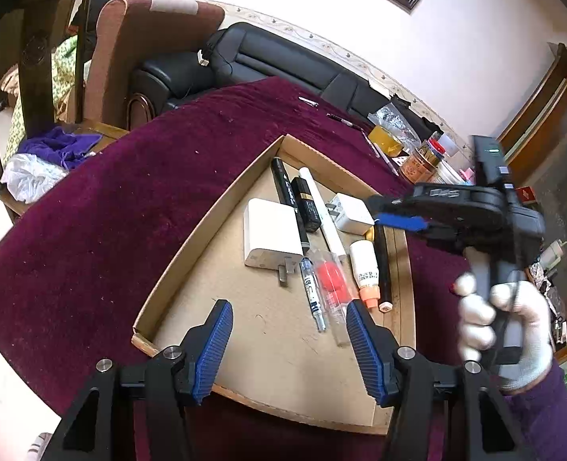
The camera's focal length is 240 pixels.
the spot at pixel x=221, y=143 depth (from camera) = 29.4 centimetres.
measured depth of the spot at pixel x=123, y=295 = 13.4 centimetres.
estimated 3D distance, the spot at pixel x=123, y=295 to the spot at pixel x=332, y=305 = 17.1 centimetres.
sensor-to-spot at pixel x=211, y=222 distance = 18.3 centimetres.
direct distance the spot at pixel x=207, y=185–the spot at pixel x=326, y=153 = 26.6 centimetres.
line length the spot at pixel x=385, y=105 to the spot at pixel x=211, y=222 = 158.8 centimetres.
